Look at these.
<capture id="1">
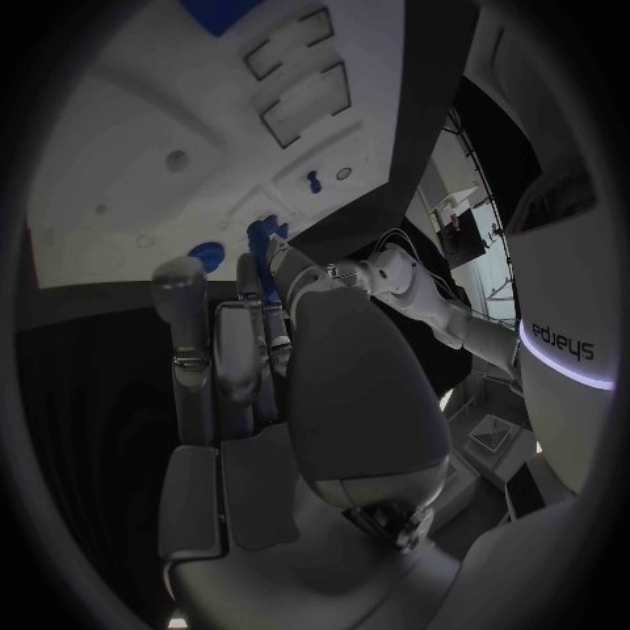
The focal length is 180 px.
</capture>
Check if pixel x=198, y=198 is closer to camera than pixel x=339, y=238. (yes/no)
yes
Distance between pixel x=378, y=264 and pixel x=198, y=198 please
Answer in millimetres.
362 millimeters
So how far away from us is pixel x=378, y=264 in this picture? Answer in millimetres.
386 millimeters
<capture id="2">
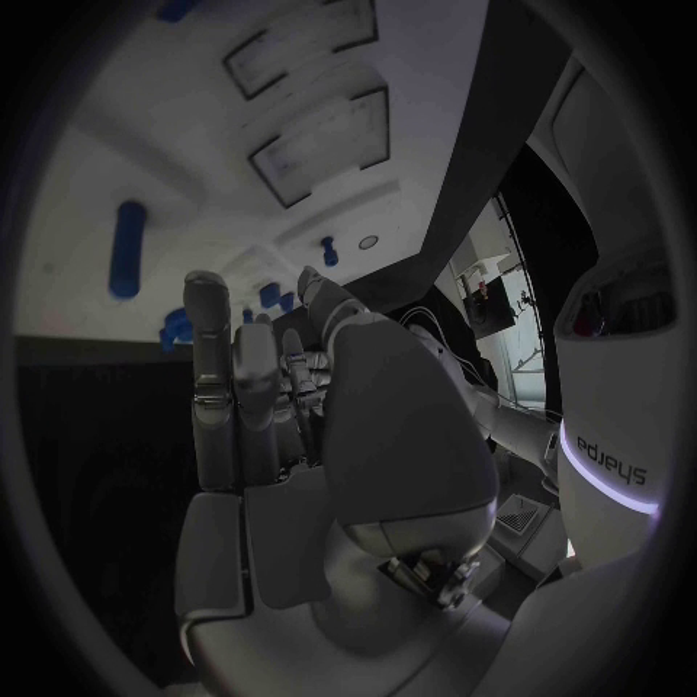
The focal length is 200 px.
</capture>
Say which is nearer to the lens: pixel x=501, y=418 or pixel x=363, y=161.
pixel x=363, y=161
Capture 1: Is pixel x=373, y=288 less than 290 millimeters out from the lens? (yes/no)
no
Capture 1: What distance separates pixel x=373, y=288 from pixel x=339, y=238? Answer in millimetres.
154 millimeters
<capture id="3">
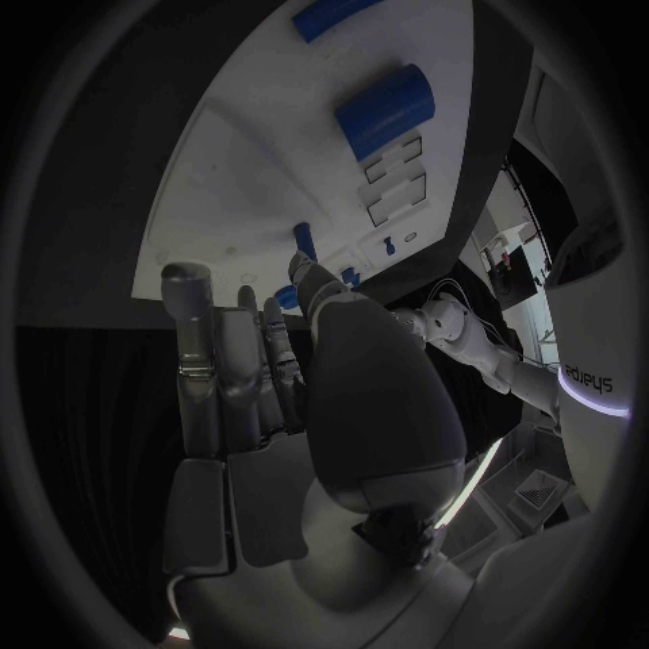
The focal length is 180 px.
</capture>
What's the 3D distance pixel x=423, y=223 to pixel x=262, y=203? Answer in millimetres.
240 millimeters
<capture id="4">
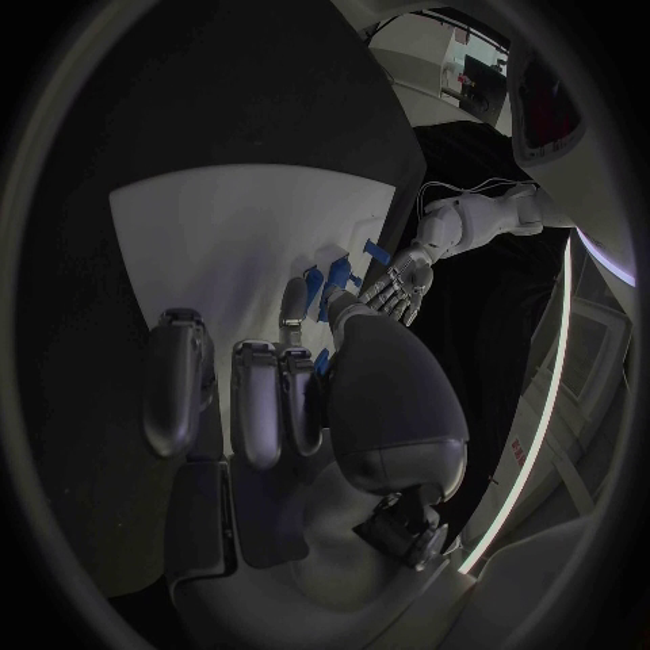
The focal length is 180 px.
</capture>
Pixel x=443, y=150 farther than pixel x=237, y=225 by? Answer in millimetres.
754 millimeters
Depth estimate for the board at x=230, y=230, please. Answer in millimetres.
85 millimeters
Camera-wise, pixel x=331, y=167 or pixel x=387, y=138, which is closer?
pixel x=331, y=167
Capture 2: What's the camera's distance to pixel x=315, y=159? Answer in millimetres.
82 millimeters
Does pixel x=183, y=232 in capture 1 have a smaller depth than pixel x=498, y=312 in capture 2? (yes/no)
yes
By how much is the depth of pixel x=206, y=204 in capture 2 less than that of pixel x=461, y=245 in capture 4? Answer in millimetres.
272 millimeters
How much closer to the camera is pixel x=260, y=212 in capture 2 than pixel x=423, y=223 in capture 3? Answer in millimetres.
127 millimeters
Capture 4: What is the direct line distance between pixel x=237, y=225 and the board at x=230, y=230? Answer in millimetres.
5 millimeters
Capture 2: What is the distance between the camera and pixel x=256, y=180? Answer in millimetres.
92 millimeters
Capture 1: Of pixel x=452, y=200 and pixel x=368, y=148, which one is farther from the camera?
pixel x=452, y=200
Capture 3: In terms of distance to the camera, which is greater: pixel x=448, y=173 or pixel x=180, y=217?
pixel x=448, y=173
